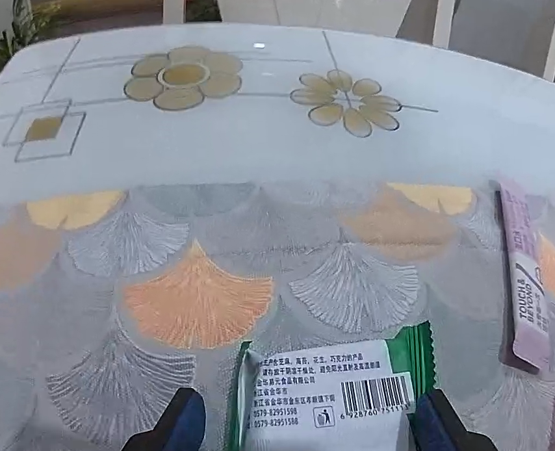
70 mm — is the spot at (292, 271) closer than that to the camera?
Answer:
No.
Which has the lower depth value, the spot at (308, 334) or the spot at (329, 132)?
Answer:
The spot at (308, 334).
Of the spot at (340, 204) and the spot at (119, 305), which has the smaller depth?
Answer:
The spot at (119, 305).
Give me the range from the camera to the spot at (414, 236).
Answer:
Around 183 mm.
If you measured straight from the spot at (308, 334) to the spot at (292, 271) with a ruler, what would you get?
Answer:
Around 29 mm.
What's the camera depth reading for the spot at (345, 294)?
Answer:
Around 158 mm.
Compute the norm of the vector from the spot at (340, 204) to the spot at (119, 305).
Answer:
Around 112 mm.
